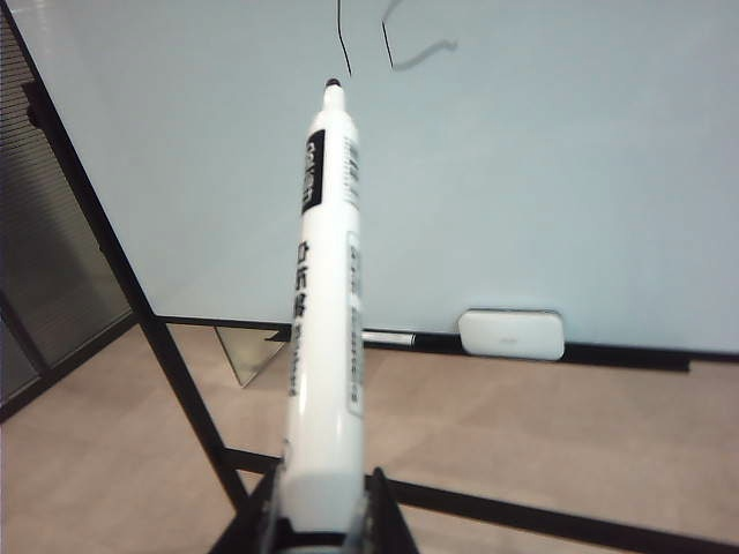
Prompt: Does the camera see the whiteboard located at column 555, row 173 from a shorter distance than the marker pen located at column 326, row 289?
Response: No

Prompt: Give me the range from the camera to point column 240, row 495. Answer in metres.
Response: Roughly 1.270m

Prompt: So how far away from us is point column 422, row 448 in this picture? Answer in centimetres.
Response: Roughly 150.3cm

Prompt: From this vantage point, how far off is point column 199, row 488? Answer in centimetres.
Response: Roughly 158.4cm

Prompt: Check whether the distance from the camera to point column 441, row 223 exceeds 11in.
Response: Yes

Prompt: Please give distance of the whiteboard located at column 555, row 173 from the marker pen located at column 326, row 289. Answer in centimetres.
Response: Roughly 51.6cm

